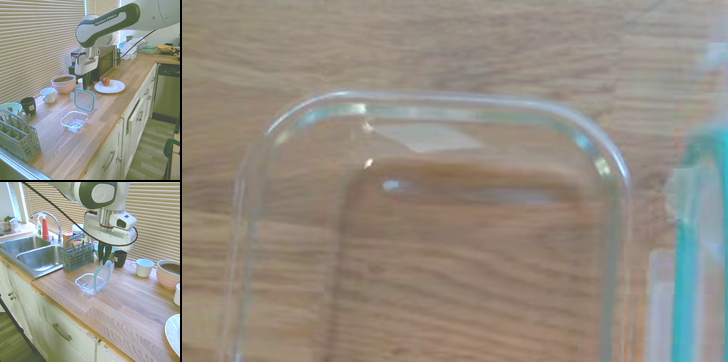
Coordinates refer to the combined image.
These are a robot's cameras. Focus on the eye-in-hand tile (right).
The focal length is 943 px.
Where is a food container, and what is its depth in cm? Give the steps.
Position in the image: (425, 290)
Edge pixels: (228, 286), (619, 309)
Size in the image = sqrt((619 - 228)^2 + (309 - 286)^2) = 392 px
Actual size: about 14.8 cm
Depth = focal length * actual size / size in the image = 943 * 14.8 / 392 = 35.6 cm
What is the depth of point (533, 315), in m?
0.343
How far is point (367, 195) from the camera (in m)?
0.357
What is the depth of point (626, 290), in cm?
34.0
